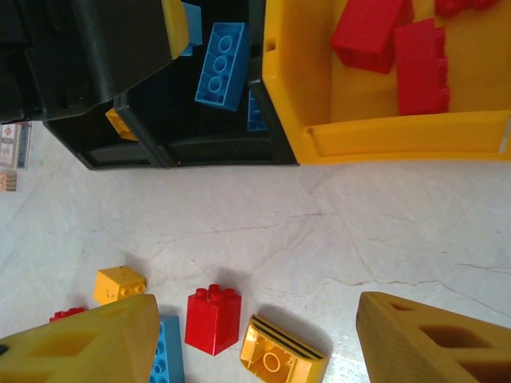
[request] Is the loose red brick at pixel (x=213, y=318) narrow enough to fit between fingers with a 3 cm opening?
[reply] no
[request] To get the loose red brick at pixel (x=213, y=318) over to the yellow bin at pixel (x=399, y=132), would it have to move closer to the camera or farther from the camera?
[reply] closer
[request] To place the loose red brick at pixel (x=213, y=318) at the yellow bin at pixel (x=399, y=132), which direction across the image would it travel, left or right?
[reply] right
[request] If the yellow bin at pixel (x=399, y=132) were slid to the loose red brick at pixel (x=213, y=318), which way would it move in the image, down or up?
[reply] down
